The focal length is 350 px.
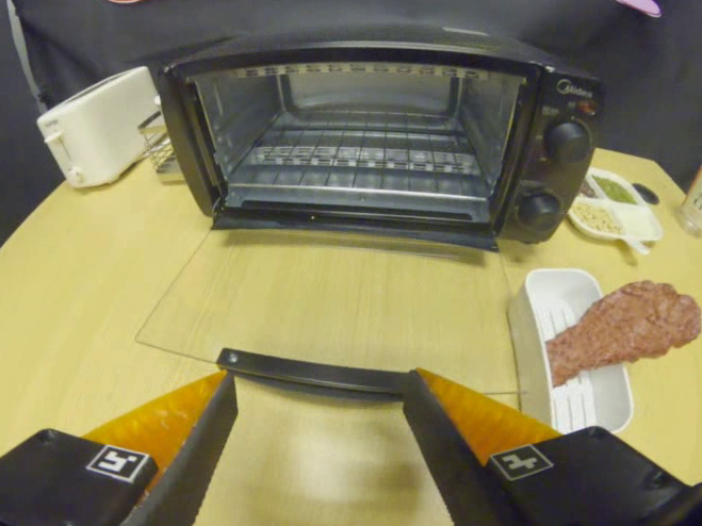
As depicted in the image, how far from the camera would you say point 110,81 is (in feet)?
1.245

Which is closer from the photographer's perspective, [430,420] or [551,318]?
[430,420]

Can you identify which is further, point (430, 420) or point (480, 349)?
point (480, 349)

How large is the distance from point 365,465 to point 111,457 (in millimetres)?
186

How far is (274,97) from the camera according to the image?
381 millimetres

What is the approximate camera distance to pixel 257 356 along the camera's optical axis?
0.206 metres

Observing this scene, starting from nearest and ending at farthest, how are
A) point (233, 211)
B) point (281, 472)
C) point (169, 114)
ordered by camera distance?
1. point (281, 472)
2. point (169, 114)
3. point (233, 211)

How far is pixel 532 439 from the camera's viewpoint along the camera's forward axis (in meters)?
0.086

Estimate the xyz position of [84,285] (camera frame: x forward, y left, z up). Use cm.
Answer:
(30.1, 29.0, -3.2)

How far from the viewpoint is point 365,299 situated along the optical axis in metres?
0.289

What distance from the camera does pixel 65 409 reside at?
0.207 metres

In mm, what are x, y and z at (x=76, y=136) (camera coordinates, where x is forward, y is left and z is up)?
(353, 392, 208)

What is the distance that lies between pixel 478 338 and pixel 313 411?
143mm

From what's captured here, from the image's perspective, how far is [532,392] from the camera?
0.207 m

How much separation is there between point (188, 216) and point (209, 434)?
13.11 inches

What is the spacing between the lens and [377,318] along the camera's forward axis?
0.277 meters

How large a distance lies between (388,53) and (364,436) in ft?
0.981
